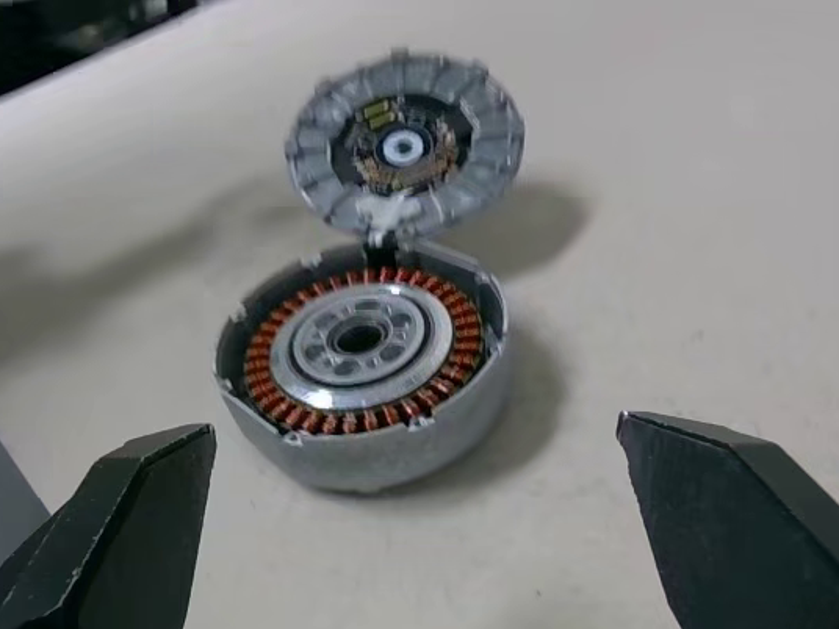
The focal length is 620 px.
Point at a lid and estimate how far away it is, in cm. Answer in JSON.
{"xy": [403, 143], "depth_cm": 24.0}
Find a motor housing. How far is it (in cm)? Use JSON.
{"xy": [362, 363], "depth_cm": 18.6}
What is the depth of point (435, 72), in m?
0.247
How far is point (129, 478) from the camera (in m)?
0.076
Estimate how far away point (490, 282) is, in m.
0.195
